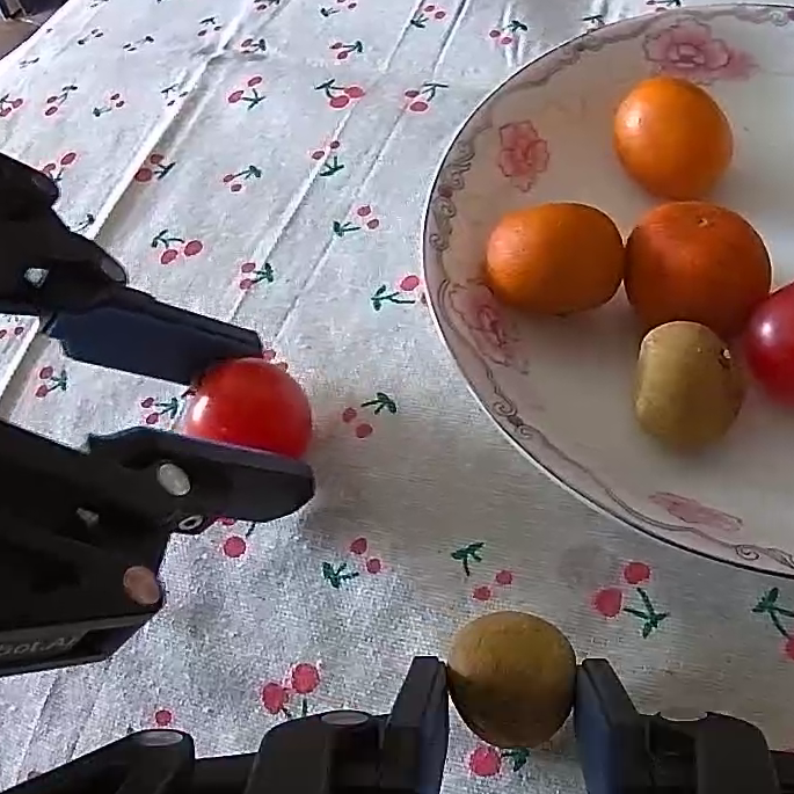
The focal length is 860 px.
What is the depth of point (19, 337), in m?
0.224
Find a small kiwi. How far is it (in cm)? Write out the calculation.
Location: (514, 678)
Edge pixels: (512, 611), (512, 749)
Apparent size = 749 - 611 = 138 px
True size ≈ 2.4 cm
Distance from the camera = focal length × true size / apparent size = 860 × 2.4 / 138 = 15.0 cm
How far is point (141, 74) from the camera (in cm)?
27.8
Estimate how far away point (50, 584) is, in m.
0.113
